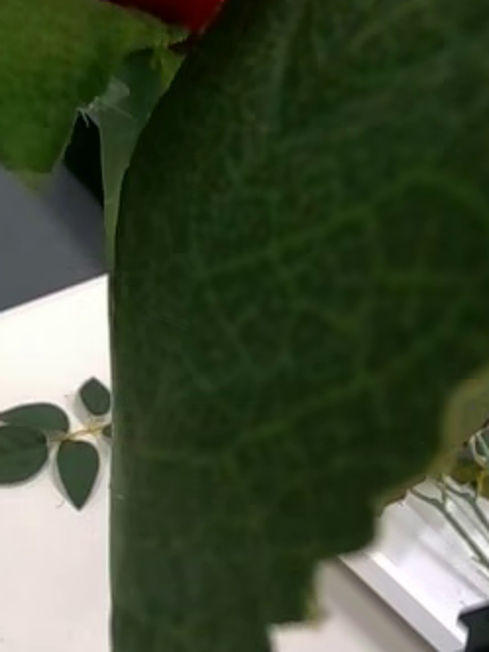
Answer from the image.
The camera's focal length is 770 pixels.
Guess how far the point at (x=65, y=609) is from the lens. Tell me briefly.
It's about 47.2 cm away.
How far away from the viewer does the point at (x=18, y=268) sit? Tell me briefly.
Somewhere near 190.8 cm.
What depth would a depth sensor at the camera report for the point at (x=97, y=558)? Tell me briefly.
51.1 cm or so.
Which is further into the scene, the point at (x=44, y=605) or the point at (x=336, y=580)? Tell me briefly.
The point at (x=336, y=580), it's more distant.
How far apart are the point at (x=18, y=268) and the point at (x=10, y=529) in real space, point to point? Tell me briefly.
Roughly 150.0 cm in a straight line.
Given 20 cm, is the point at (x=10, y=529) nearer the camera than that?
No.
